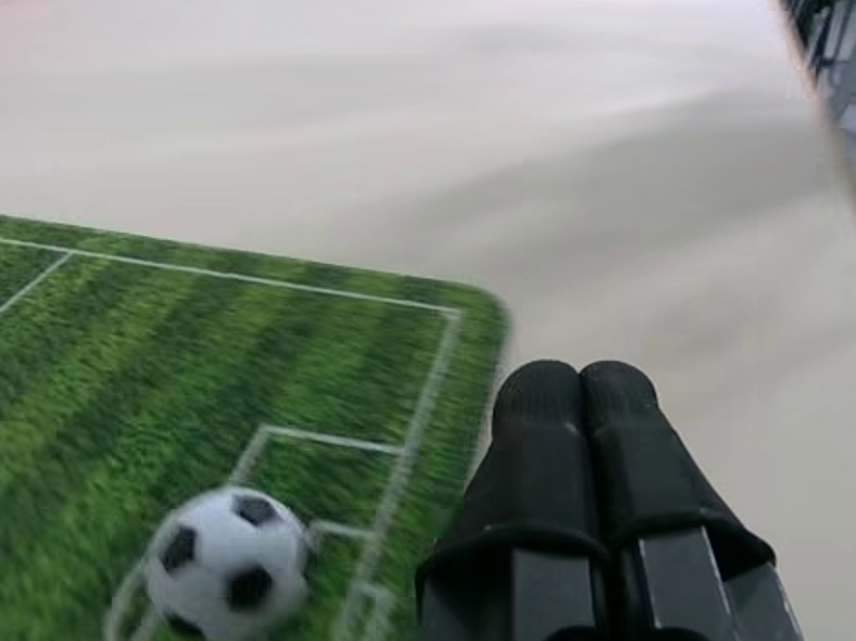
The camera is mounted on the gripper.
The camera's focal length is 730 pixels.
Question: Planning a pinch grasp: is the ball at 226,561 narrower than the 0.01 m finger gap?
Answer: nope

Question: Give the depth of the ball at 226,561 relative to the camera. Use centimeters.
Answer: about 11 cm

